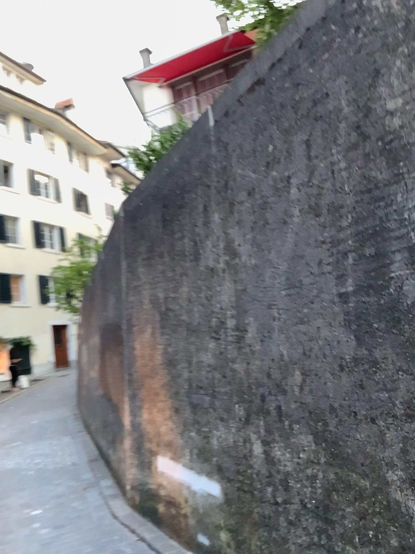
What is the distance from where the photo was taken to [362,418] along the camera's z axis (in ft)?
6.43

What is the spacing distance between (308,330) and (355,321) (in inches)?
11.1

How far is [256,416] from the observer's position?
101 inches

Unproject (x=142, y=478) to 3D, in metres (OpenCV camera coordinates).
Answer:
(-0.52, 1.60, 3.86)

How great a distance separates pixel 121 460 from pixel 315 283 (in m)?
3.01

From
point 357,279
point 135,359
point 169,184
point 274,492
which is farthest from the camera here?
point 135,359

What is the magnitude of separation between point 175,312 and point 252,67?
168 cm

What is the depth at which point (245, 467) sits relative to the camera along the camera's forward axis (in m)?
2.63

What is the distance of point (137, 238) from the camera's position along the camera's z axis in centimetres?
423

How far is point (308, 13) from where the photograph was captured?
93.8 inches

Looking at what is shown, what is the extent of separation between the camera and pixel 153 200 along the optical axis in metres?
3.92

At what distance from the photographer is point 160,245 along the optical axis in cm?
373

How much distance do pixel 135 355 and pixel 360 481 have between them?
2.45 meters

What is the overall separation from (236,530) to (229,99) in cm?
249

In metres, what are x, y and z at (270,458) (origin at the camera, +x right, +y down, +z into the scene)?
(0.31, 0.91, 2.44)

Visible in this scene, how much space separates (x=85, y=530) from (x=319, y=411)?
2591 millimetres

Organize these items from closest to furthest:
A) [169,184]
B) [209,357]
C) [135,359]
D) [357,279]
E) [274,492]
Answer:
[357,279] → [274,492] → [209,357] → [169,184] → [135,359]

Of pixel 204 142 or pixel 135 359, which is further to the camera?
pixel 135 359

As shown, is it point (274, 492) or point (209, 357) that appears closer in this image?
point (274, 492)

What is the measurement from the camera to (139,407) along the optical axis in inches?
156

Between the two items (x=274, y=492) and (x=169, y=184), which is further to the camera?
(x=169, y=184)

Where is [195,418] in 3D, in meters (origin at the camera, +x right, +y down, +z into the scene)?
(-0.07, 0.91, 3.13)

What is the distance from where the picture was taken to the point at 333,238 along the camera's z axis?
215 centimetres
